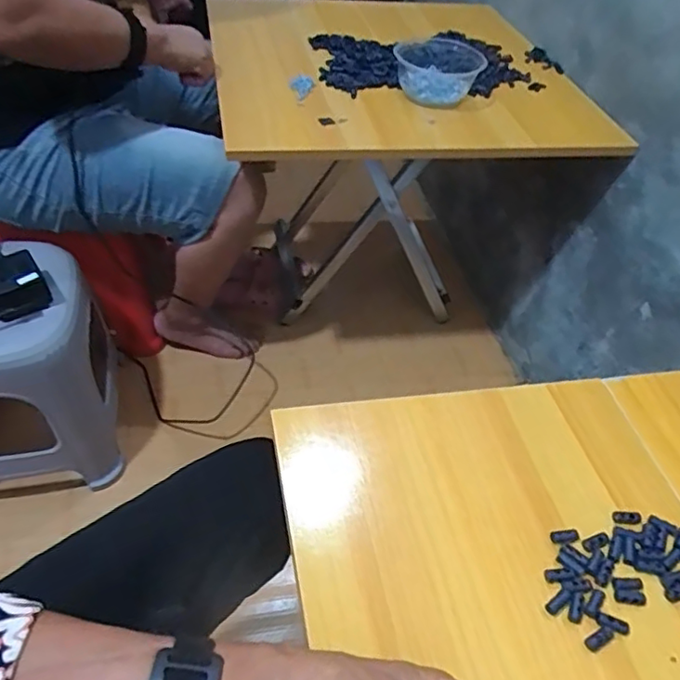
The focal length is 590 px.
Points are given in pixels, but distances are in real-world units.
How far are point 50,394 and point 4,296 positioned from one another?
0.145 meters

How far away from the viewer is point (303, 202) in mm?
1302

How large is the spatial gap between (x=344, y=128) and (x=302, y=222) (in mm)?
537

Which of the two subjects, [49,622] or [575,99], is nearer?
[49,622]

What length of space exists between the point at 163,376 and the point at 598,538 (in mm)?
851

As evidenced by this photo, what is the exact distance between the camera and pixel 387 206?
3.599ft

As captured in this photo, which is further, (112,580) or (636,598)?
(112,580)

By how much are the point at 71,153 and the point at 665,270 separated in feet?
2.790

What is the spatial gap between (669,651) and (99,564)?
0.407 m

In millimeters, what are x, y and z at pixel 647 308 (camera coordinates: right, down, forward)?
(449, -45, 876)

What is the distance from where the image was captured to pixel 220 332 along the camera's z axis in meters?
1.128

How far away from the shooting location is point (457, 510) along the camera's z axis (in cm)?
42.1

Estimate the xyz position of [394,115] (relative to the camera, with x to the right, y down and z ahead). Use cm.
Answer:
(7.7, -32.3, 85.2)

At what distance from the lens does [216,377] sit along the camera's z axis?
43.35 inches

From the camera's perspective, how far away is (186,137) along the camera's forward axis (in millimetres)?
858

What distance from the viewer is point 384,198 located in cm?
108.2

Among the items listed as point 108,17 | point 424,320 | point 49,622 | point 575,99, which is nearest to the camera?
point 49,622

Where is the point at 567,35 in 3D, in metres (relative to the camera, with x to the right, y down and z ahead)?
(0.389, -0.523, 1.031)

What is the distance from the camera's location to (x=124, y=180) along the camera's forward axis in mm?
840

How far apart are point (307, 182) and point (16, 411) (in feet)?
2.346

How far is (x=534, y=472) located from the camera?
0.449m

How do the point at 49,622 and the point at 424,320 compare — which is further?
the point at 424,320

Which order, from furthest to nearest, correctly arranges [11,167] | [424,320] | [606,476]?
[424,320] → [11,167] → [606,476]
